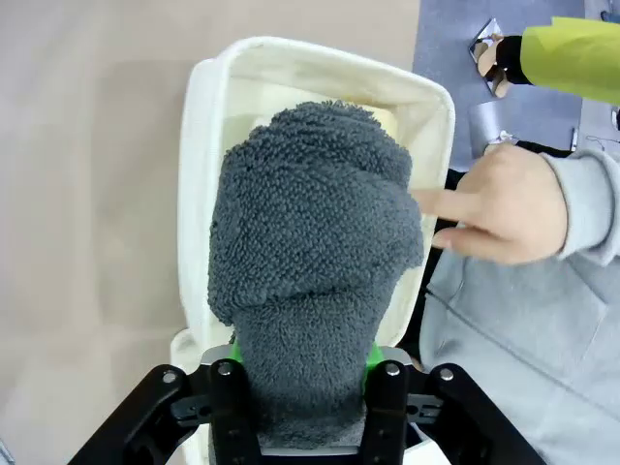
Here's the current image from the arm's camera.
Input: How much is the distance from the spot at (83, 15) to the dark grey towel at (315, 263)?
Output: 35.0 centimeters
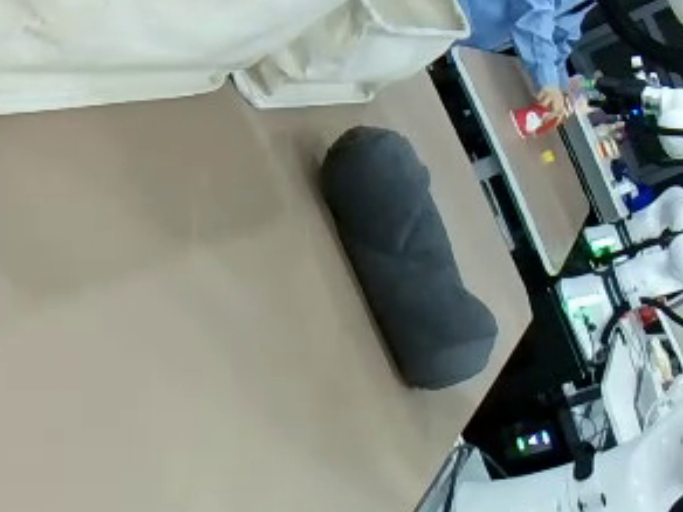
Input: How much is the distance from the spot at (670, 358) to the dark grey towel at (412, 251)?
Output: 261.0 centimeters
